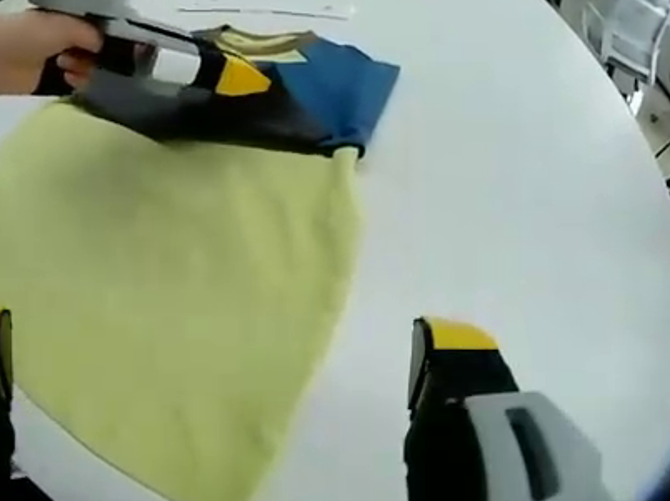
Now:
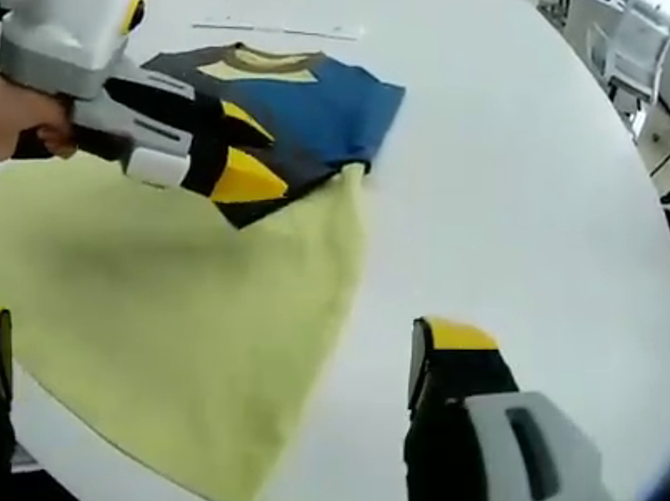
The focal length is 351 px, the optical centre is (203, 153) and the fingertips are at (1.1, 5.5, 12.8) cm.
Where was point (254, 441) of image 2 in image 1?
[242, 448]
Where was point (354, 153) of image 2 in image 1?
[347, 137]
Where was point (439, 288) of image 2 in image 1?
[437, 277]
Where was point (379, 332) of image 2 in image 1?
[374, 325]
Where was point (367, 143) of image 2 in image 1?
[360, 125]
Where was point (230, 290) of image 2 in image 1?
[223, 285]
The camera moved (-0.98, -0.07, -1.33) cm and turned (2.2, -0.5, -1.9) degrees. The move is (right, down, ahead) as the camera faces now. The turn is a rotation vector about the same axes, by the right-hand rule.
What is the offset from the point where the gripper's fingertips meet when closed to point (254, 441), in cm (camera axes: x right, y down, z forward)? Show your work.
In image 1: (242, 448)
Lens distortion: significant, but it mostly cancels in the depth
With the camera's turn undone = (242, 448) rotated by (-2.2, 0.5, 1.9) degrees = (236, 473)
Parallax in y = 473 - 441 = 32 px
Pixels from centre = 473 - 153 = 320 px
Depth = (focal length * move down - pixels from centre * move ahead) / parallax = (351 * (-0.07) - 320 * (-1.33)) / 32 = (-24.57 - (-425.6)) / 32 = 401.03 / 32 = 12.5 cm
Right of the camera: about 2.4 cm
Down from the camera: about 13.8 cm
Offset = (right, down, depth) - fingertips = (2.4, 13.8, 12.5) - (1.1, 5.5, 12.8) = (1.3, 8.3, -0.3) cm
Between the fingers? no
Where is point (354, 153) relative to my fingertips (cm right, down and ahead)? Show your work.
In image 1: (347, 137)
Lens distortion: small
With the camera's turn undone = (347, 137) rotated by (-2.2, 0.5, 1.9) degrees = (351, 155)
Parallax in x = 351 - 354 = -3 px, too small to triangulate
Depth by eye: about 25.8 cm
Right of the camera: about 11.9 cm
Down from the camera: about 0.0 cm
Offset = (right, down, depth) - fingertips = (11.9, 0.0, 25.8) - (1.1, 5.5, 12.8) = (10.8, -5.5, 13.0) cm
Between the fingers? no
